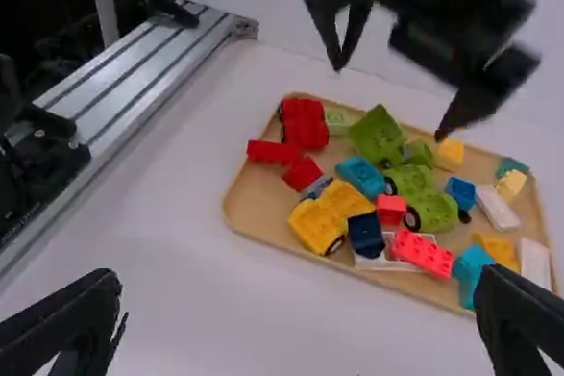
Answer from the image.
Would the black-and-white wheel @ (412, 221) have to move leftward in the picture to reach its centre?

yes

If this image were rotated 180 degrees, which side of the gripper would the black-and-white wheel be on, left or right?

left

